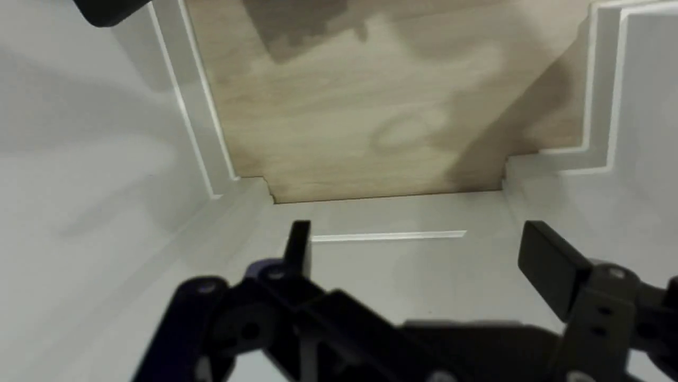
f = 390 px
Input: Not the pixel distance, the real one: how far is point x=137, y=60 from point x=233, y=17?
Output: 0.318 m
Input: Depth to point x=145, y=265, please.
Output: 0.936 m
Input: What's the length of the vector from point x=515, y=335 to point x=525, y=18?
Output: 1.137 m
Input: Nearer to camera: point x=515, y=335, or point x=137, y=60?
Output: point x=515, y=335
Input: Compute the depth difference, point x=249, y=103 minus point x=525, y=18.
Output: 0.276 m
